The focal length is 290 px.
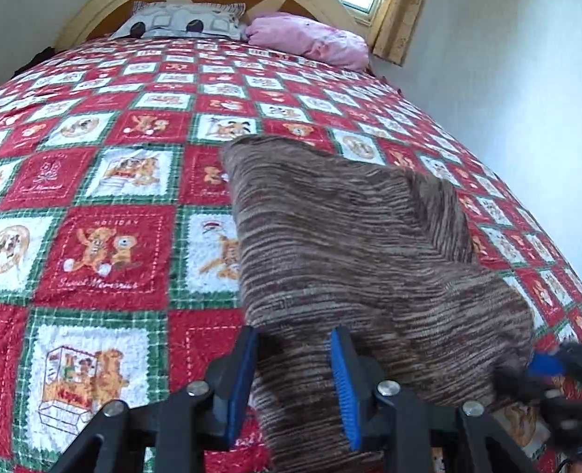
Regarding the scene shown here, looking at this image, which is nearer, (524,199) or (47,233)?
(47,233)

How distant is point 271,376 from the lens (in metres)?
0.11

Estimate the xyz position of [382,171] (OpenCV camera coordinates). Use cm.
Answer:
(7.6, -5.5, 22.7)

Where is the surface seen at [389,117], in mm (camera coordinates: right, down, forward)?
(235, -292, 625)

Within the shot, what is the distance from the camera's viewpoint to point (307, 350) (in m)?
0.12

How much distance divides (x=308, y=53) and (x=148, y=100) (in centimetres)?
97.2

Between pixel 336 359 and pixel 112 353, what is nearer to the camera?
pixel 336 359

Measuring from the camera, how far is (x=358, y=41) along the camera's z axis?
1.11m

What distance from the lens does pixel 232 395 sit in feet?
0.23

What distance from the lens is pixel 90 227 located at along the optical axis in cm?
17.1

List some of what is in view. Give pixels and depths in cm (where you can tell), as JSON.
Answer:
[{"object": "red-and-white patchwork quilt", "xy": [82, 241], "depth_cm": 16.1}, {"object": "brown striped knit garment", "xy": [361, 260]}]

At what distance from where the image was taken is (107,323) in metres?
0.13

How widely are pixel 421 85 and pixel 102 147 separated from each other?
211.2cm

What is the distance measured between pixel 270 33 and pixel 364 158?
3.370 feet

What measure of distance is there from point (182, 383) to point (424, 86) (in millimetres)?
2241

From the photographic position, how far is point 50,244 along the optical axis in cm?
15.0

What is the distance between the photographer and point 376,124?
53.8 cm

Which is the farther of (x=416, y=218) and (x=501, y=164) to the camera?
(x=501, y=164)
